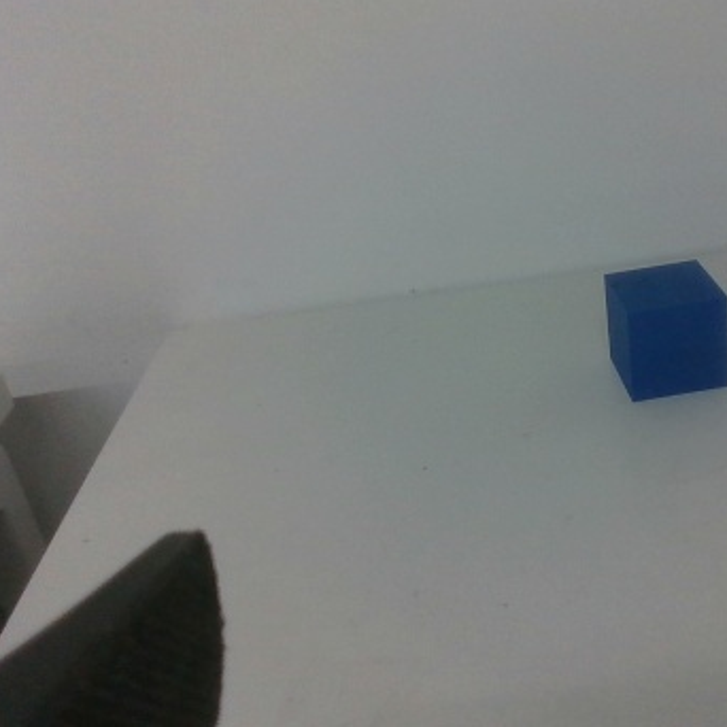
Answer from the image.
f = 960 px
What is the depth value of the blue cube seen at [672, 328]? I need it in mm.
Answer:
472
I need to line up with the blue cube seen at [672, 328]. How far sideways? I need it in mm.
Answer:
right by 87
